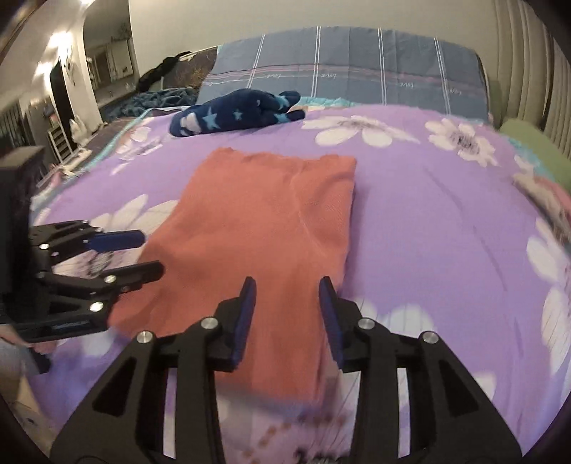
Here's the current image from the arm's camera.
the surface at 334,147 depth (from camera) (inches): 12.0
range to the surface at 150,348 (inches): 2.3
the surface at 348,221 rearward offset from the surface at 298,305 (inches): 1.5
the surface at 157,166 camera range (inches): 14.8
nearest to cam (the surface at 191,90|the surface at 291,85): surface at 291,85
